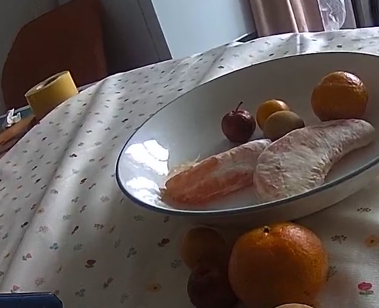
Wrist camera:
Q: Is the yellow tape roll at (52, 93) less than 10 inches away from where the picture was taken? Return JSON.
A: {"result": false}
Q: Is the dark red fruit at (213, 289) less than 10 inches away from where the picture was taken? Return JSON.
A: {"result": true}
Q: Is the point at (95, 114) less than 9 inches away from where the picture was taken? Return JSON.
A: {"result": false}
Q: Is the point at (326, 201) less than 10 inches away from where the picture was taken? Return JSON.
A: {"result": true}
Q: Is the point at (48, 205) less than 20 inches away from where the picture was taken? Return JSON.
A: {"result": true}
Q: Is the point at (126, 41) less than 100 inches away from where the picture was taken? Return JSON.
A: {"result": true}
